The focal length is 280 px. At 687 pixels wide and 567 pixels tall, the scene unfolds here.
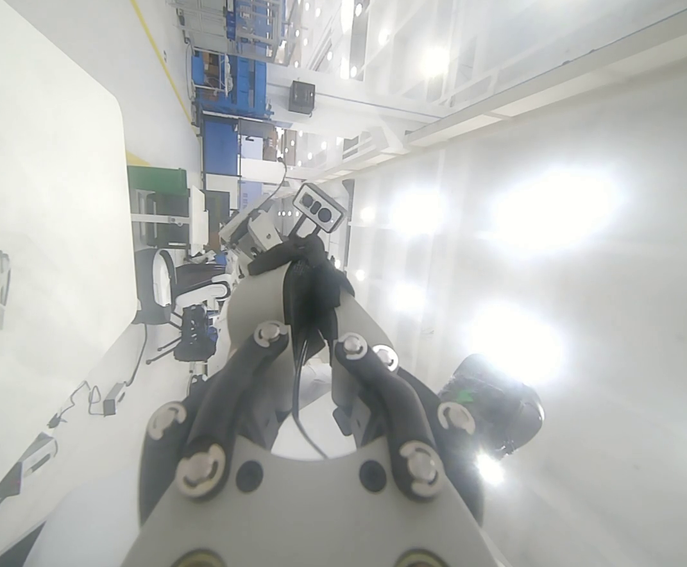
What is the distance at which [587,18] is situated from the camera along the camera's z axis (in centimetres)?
430.6

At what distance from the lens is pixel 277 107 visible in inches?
237.82

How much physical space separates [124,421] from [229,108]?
6.33 m

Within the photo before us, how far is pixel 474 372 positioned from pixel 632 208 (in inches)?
215.70

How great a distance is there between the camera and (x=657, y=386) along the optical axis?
433.5 centimetres

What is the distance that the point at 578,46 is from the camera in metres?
4.41

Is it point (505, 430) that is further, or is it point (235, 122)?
point (235, 122)

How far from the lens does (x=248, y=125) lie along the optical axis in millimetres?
6720

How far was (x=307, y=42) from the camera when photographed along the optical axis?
698.9cm

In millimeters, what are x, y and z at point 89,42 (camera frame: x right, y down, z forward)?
(-1815, -1723, 1812)

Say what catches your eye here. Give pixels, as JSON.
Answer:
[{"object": "thin dark strand", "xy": [296, 385]}]

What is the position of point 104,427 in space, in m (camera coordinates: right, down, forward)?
(-1.951, 1.164, 2.208)

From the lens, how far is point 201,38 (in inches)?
185.43

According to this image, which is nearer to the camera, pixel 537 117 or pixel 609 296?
pixel 609 296

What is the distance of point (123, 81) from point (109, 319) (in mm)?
2998

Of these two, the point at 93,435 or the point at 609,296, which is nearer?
the point at 93,435

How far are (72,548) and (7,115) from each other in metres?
0.59

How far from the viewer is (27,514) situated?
4.611 feet
